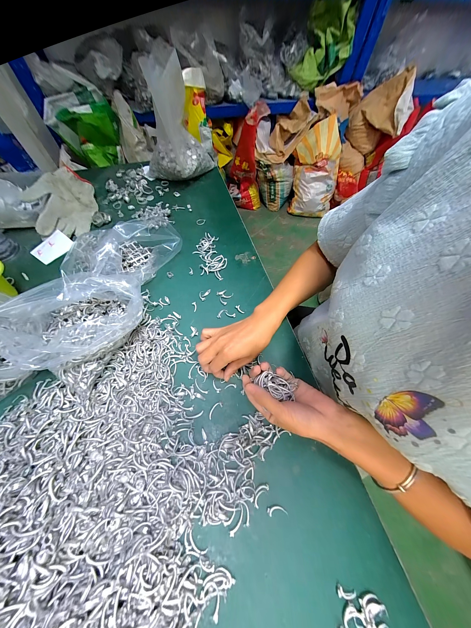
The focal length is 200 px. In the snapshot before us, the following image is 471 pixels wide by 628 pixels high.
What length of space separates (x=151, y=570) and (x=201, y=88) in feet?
5.549

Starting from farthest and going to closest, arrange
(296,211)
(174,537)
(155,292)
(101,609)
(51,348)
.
(296,211) → (155,292) → (51,348) → (174,537) → (101,609)

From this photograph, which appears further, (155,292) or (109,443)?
(155,292)

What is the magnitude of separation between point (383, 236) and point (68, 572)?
466 millimetres

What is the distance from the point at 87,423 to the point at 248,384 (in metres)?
0.230

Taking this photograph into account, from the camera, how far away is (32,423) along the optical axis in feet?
0.899

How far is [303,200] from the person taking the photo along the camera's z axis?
1576 mm

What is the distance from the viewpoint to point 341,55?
4.028ft

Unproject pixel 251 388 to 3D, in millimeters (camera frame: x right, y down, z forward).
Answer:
(21, 98, 261)

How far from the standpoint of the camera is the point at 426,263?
0.161m

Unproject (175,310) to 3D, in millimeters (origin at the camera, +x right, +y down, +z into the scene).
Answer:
(-114, -6, 382)

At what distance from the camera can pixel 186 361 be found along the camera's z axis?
33.8 cm

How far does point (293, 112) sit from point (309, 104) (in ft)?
0.389

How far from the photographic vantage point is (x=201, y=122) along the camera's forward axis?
1.097 m

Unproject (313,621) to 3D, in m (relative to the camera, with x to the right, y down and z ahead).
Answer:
(0.085, 0.334, 0.217)

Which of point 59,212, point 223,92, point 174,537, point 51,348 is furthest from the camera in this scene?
point 223,92

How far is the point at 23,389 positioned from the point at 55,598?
253 mm

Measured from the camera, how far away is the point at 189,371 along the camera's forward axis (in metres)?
0.333

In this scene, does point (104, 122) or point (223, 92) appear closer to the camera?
point (104, 122)

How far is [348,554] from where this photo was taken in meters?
0.238

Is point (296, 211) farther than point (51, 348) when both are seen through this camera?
Yes

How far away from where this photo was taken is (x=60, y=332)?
11.44 inches

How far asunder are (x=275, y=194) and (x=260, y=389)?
1.762 metres
